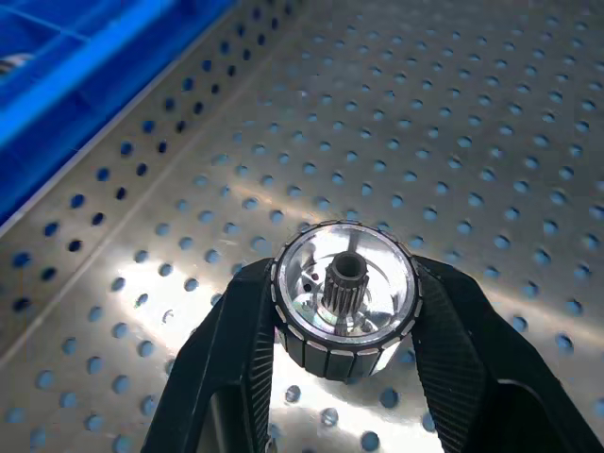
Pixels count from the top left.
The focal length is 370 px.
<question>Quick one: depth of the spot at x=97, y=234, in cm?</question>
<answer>18.1 cm.</answer>
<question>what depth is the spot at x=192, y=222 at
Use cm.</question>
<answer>18.8 cm.</answer>
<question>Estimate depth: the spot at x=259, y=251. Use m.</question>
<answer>0.177 m.</answer>
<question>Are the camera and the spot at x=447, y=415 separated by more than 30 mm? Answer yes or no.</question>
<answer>Yes.</answer>
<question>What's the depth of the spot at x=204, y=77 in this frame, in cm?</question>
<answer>20.2 cm.</answer>
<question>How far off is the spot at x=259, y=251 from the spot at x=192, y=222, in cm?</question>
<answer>3.9 cm.</answer>
